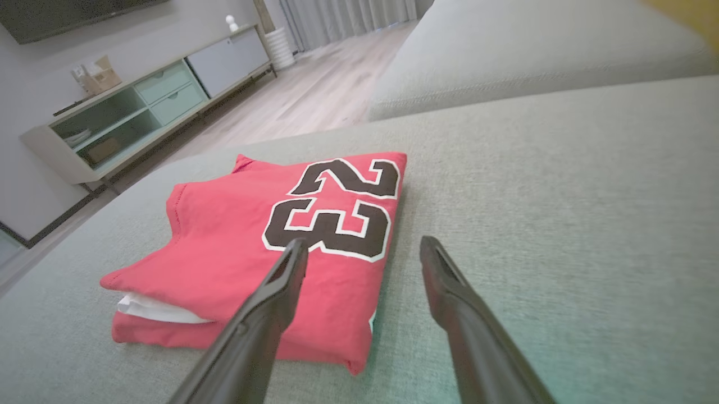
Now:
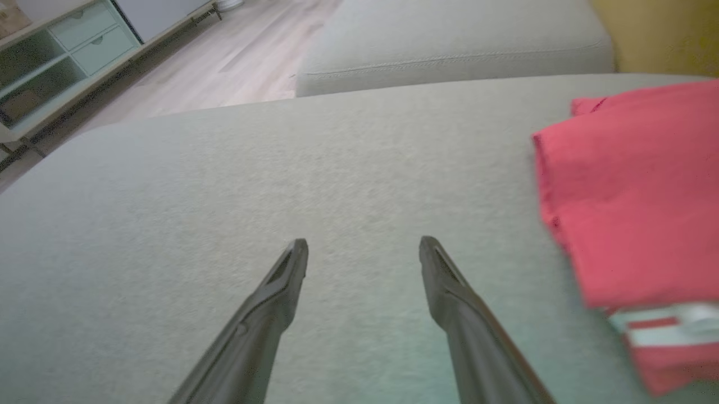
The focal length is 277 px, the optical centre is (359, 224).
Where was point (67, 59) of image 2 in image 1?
[147, 112]
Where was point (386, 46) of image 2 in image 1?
[463, 71]
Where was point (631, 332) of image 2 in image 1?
out of view
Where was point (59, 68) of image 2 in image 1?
[139, 119]
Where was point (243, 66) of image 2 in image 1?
[298, 113]
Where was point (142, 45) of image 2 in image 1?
[210, 99]
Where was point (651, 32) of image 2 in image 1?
out of view
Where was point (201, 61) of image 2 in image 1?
[260, 111]
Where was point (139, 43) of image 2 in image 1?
[207, 98]
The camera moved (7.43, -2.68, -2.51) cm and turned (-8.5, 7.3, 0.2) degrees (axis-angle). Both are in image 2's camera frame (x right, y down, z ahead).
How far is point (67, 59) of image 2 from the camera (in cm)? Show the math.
In image 1: (147, 112)
Lens distortion: too large to triangulate
Depth by eye ≈ 148.8 cm
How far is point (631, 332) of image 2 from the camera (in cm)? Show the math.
In image 1: out of view, so can't triangulate
Depth by eye ≈ 11.9 cm
